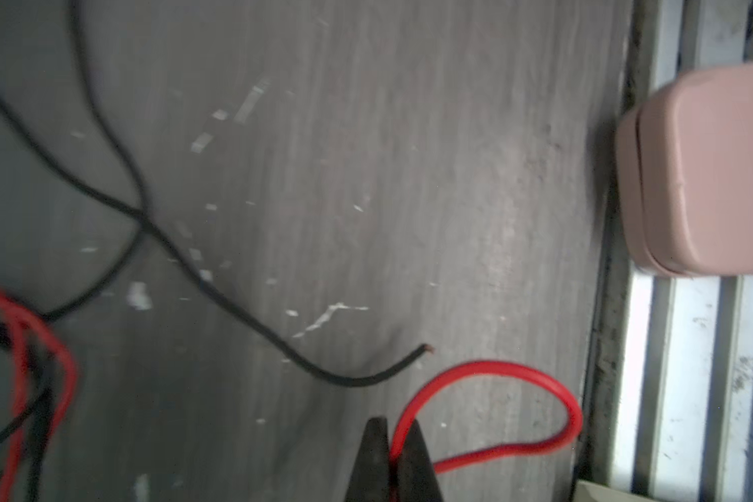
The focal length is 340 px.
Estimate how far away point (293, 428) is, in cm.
13.8
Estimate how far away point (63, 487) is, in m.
0.133
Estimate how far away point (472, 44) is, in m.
0.147
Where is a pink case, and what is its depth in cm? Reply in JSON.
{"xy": [738, 151], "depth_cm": 11.9}
